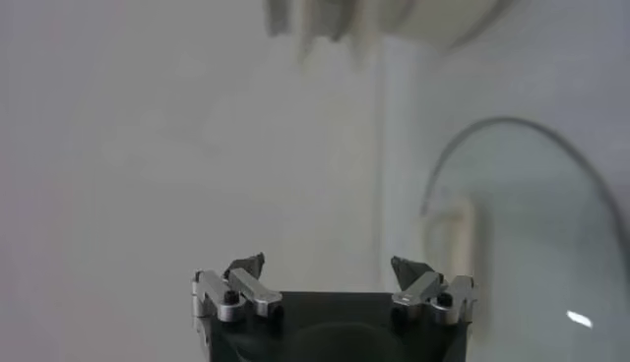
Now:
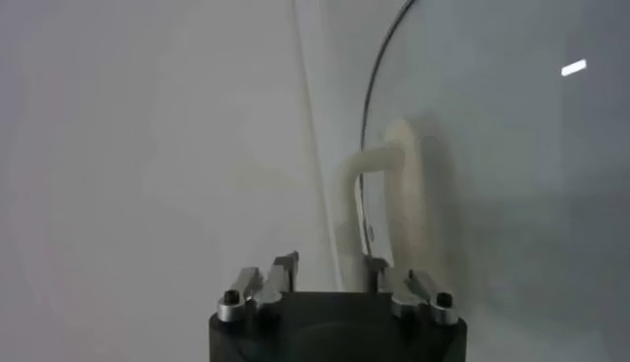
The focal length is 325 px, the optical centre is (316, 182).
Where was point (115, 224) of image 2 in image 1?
[217, 203]
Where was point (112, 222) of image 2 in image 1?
[215, 201]
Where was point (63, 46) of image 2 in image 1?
[197, 58]
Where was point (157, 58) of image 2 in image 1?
[265, 76]
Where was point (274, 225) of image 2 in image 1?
[337, 225]
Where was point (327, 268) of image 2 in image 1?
[373, 266]
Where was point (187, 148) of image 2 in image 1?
[279, 152]
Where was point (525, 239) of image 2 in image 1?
[532, 281]
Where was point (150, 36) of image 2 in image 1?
[262, 57]
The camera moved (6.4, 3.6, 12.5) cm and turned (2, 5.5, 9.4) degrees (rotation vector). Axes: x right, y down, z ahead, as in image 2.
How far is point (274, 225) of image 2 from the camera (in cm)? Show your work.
Same point in image 1: (337, 225)
Lens distortion: small
With the camera's turn undone = (337, 225) rotated by (-2, -5.5, -9.4) degrees = (314, 235)
Shift in x = 314 - 274 = 40 px
Pixels from centre = 314 - 316 = -2 px
Depth = (focal length * move right - pixels from centre * move ahead) / shift = (325 * 6.4 - (-2) * 12.5) / 40 = (2080 - (-25)) / 40 = 2105 / 40 = 52.6 cm
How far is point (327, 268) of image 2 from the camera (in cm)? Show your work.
Same point in image 1: (373, 266)
Lens distortion: small
With the camera's turn undone = (373, 266) rotated by (-2, -5.5, -9.4) degrees = (356, 269)
Shift in x = 356 - 327 = 29 px
Pixels from centre = 356 - 316 = 40 px
Depth = (focal length * move right - pixels from centre * move ahead) / shift = (325 * 6.4 - 40 * 12.5) / 29 = (2080 - 500) / 29 = 1580 / 29 = 54.5 cm
